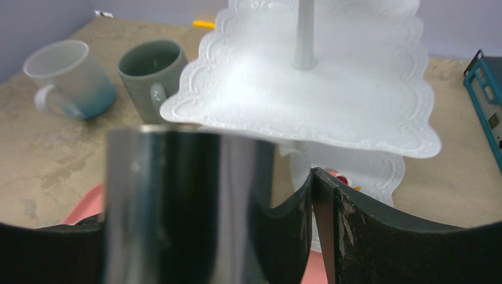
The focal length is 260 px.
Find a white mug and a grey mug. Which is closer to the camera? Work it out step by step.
White mug: pixel (74, 70), depth ≈ 34.3 cm
Grey mug: pixel (152, 64), depth ≈ 39.3 cm
Depths: 34.3 < 39.3
Answer: white mug
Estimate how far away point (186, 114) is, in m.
0.200
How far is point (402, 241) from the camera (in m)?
0.057
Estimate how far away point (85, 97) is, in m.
0.374
